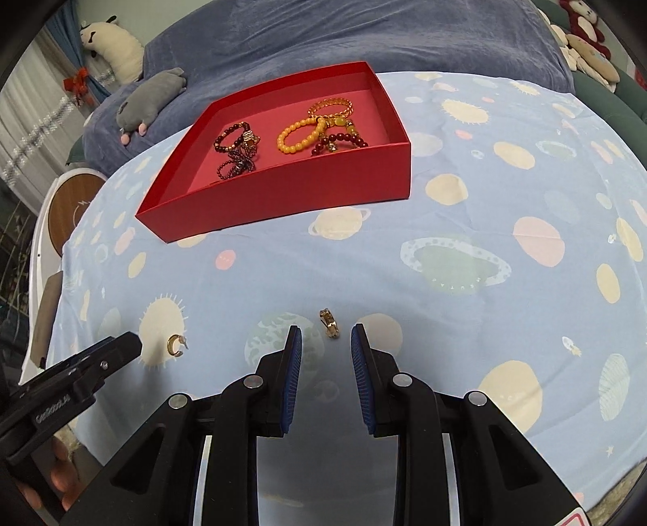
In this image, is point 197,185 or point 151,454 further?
point 197,185

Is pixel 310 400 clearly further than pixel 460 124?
No

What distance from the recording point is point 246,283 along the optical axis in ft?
0.564

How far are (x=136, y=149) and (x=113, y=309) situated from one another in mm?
1012

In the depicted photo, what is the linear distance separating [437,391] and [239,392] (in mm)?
97

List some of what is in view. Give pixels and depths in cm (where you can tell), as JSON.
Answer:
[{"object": "grey plush", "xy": [149, 99], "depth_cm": 71.3}, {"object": "red open box", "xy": [284, 193], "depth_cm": 17.1}, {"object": "small gold hoop earring", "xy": [174, 345]}]

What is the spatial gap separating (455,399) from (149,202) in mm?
277

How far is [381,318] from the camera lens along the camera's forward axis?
0.137 m

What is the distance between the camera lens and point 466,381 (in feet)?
0.355

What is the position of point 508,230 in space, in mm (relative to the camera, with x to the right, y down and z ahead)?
(129, -29, 141)

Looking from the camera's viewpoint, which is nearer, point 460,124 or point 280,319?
point 280,319

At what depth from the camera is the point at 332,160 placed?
0.145 metres

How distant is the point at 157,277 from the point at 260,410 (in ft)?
0.652

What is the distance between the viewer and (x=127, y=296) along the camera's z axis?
0.669 ft

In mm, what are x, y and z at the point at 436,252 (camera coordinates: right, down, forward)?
(71, -13, 148)

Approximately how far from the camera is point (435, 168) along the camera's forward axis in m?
0.182

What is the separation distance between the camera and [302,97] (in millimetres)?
298

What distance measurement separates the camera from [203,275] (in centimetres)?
18.6
